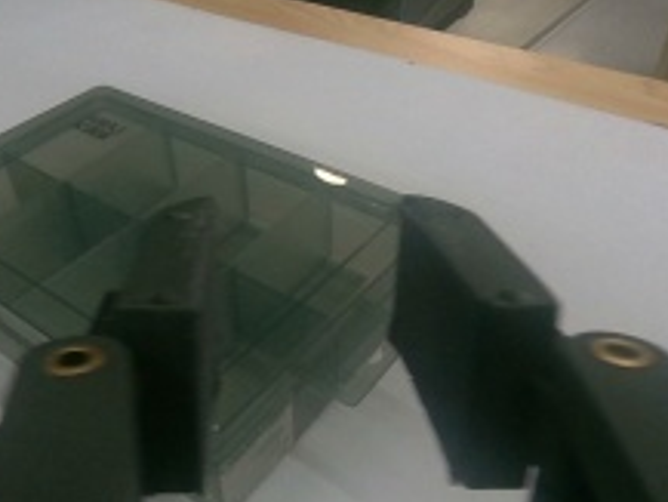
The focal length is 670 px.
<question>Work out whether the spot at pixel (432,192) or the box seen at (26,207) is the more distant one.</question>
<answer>My answer is the spot at pixel (432,192).</answer>
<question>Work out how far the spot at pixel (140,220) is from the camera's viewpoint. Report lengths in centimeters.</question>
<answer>Around 26.3 cm.</answer>
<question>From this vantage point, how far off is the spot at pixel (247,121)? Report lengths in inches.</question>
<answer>About 15.9 in.</answer>
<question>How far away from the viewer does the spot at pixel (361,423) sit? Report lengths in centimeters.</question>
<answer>24.1 cm.</answer>
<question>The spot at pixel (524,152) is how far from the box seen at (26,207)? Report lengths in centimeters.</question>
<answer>Just about 25.7 cm.</answer>
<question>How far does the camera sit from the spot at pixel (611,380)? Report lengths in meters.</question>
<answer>Roughly 0.070 m.</answer>
